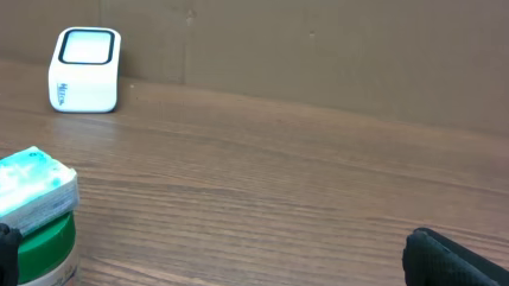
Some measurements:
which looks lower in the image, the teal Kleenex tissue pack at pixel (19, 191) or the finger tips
The finger tips are lower in the image.
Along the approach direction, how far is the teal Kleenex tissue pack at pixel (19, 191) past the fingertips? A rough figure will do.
The forward distance from the fingertips along the gripper's pointing direction to the teal Kleenex tissue pack at pixel (19, 191) is 0.10 m.
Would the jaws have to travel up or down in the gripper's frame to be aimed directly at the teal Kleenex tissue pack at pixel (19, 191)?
For pointing at the teal Kleenex tissue pack at pixel (19, 191), the required vertical shift in the gripper's frame is down.
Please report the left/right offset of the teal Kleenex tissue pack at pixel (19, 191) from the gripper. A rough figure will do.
The TCP must translate sideways to align with the teal Kleenex tissue pack at pixel (19, 191), by 0.11 m to the left.
